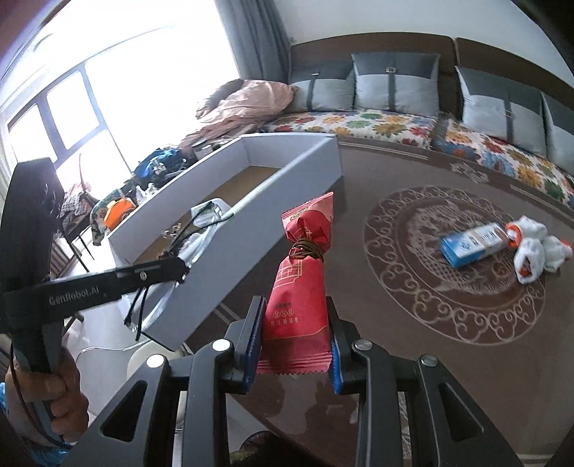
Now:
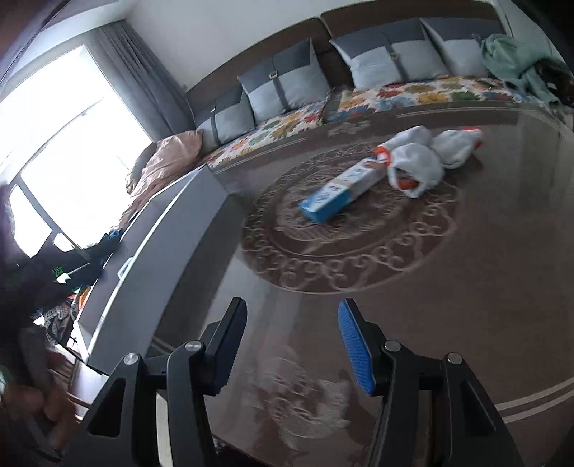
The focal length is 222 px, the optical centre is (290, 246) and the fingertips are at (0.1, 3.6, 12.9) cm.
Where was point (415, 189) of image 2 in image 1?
[525, 277]
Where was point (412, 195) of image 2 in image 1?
[522, 281]
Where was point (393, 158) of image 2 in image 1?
[522, 244]
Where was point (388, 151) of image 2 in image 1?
[520, 233]
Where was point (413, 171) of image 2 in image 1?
[533, 265]
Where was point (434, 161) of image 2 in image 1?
[543, 261]
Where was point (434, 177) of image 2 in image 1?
[538, 274]
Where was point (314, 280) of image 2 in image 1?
[442, 320]
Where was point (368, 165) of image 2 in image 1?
[498, 232]
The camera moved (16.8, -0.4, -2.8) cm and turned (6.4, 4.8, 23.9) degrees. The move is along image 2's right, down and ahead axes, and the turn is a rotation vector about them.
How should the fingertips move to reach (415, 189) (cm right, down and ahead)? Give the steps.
Same point in image 1: (525, 277)
Lens distortion: too large to triangulate
Depth by eye ≈ 23.8 cm
Right of the camera ≈ 15.6 cm
Down from the camera ≈ -7.2 cm
Offset = (right, down, depth) - fingertips = (15.6, -7.2, 23.8) - (0.1, 3.6, 12.9) = (15.5, -10.8, 10.9) cm
Between the fingers? no
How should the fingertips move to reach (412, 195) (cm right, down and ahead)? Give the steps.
Same point in image 1: (522, 281)
Lens distortion: too large to triangulate
Depth by eye ≈ 24.5 cm
Right of the camera ≈ 15.5 cm
Down from the camera ≈ -6.6 cm
Offset = (right, down, depth) - fingertips = (15.5, -6.6, 24.5) - (0.1, 3.6, 12.9) = (15.4, -10.2, 11.6) cm
Between the fingers? no
